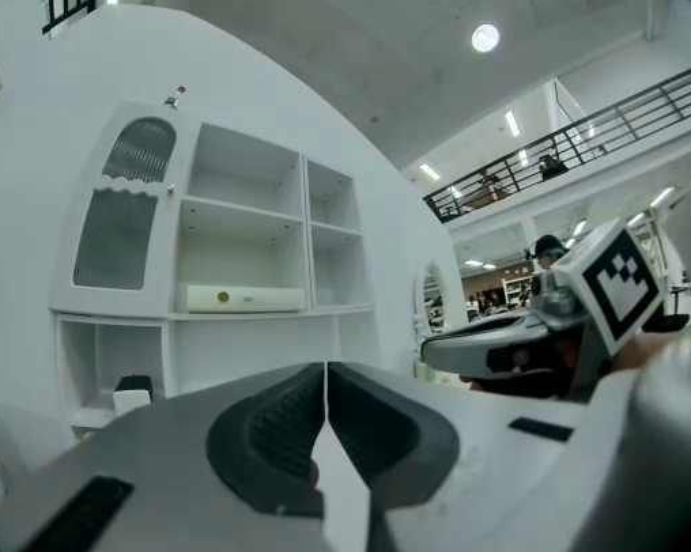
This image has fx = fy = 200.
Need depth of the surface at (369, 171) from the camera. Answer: approximately 59.2in
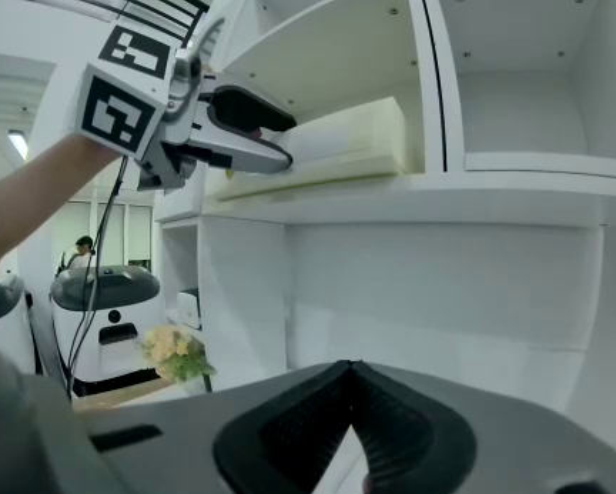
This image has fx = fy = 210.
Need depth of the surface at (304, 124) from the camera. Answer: approximately 8.5in
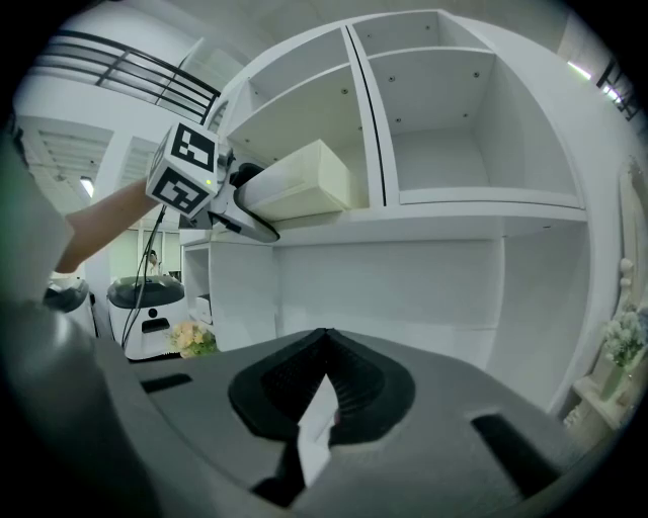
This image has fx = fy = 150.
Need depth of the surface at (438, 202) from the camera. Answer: approximately 5.1in
